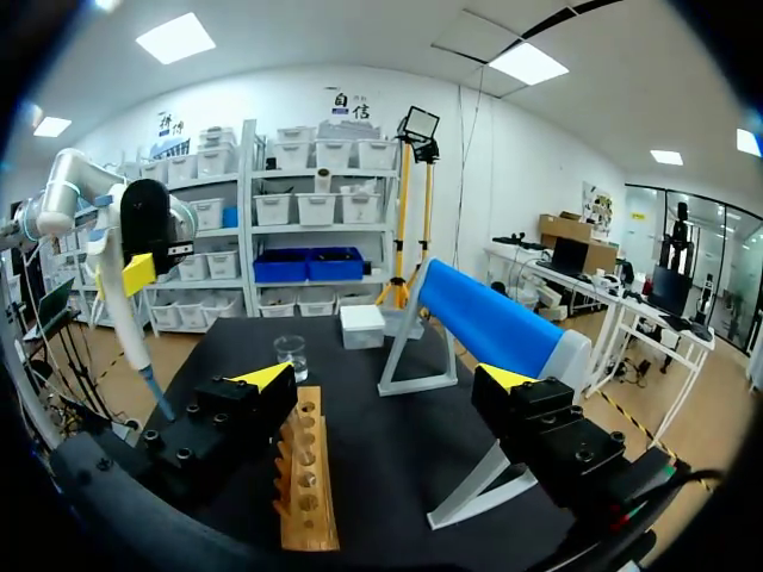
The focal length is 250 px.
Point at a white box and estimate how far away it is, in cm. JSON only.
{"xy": [360, 325], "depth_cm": 60.1}
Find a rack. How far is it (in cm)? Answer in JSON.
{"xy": [308, 471], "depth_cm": 20.4}
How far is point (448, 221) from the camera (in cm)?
256.0
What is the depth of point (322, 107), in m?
1.957
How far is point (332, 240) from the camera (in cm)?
237.0
